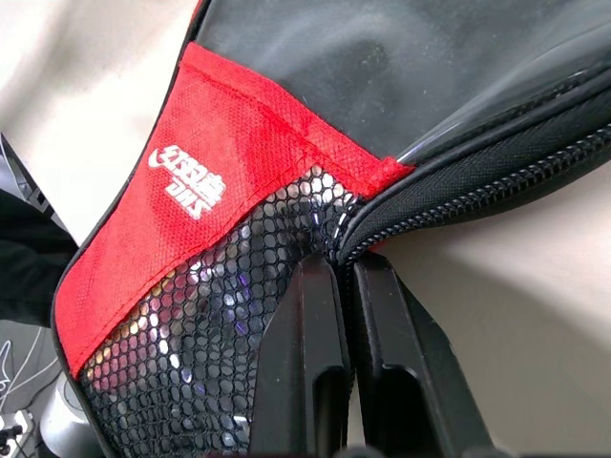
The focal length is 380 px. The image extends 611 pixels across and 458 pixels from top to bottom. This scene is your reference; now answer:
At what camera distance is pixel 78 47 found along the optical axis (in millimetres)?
224

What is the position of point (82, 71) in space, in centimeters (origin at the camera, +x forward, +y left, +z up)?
(21.7, 12.7, 9.2)

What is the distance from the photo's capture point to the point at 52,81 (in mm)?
231

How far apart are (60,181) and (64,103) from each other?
0.05m

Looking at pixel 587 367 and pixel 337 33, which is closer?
pixel 587 367

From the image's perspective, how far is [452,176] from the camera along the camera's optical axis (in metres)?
0.07

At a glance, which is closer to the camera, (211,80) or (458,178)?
(458,178)

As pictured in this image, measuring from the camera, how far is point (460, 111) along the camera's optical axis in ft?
0.28

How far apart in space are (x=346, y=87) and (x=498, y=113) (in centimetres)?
4.4

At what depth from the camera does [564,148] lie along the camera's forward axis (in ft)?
0.22

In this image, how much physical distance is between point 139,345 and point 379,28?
0.376 ft

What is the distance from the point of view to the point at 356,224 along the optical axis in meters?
0.09

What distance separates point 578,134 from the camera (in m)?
0.07

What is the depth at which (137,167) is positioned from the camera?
0.453 feet

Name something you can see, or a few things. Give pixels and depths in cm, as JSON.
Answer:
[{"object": "zip", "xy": [477, 191], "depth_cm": 7.3}]

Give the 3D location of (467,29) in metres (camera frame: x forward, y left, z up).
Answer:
(0.089, -0.040, 0.048)

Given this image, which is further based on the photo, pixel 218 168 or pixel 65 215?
pixel 65 215

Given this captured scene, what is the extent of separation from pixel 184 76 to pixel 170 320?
0.265ft
